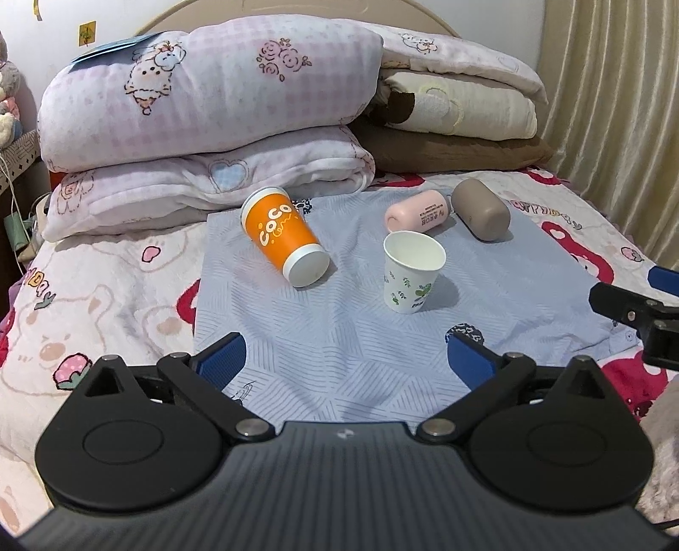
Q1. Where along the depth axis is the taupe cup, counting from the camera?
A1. 48.1 centimetres from the camera.

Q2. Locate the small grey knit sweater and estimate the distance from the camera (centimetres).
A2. I can't answer that: there isn't a small grey knit sweater in the photo.

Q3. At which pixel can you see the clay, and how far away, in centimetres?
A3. I'd need a view that shows the clay, and this one doesn't.

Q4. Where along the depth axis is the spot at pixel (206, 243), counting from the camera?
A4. Maybe 48.4 centimetres.

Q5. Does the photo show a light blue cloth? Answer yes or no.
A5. yes

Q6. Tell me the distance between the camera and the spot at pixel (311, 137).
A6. Close to 52.9 centimetres.

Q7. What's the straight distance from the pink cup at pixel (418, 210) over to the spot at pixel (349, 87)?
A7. About 24.1 centimetres apart.

